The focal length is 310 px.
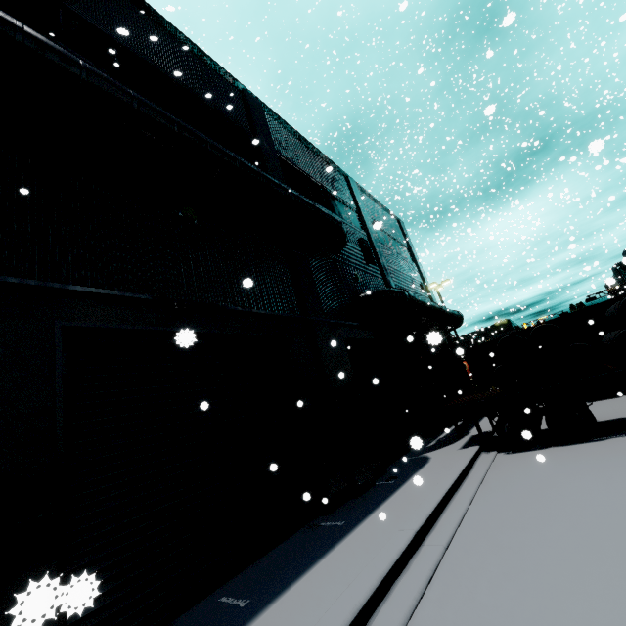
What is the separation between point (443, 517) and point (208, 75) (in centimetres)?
1465

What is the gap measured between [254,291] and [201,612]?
618cm

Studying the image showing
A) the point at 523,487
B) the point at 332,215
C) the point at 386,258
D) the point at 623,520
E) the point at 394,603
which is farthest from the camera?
the point at 386,258

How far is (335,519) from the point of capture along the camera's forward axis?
6.75 metres

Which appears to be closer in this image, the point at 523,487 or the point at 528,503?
the point at 528,503

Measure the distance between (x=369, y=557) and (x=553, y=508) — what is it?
318 cm

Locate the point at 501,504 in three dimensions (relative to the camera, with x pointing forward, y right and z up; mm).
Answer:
(5840, 3513, -3568)

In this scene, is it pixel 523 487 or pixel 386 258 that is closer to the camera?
pixel 523 487

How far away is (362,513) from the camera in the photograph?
21.9ft

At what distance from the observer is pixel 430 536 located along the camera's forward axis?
17.1ft

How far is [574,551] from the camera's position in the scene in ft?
12.9

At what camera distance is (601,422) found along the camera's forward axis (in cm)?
945

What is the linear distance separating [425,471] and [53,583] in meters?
8.83

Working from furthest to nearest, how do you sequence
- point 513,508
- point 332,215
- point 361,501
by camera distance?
point 332,215
point 361,501
point 513,508

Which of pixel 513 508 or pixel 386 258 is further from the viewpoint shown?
pixel 386 258

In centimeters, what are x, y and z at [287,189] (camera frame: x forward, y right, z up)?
(956, -79, 378)

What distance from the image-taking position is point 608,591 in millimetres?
3170

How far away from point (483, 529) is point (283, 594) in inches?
130

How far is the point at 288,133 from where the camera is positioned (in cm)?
1471

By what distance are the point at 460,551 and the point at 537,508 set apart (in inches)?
68.5

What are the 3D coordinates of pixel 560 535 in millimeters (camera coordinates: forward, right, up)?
(4348, 3444, -3091)

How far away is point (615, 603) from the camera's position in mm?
3008

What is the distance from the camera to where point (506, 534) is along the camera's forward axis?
4770 mm
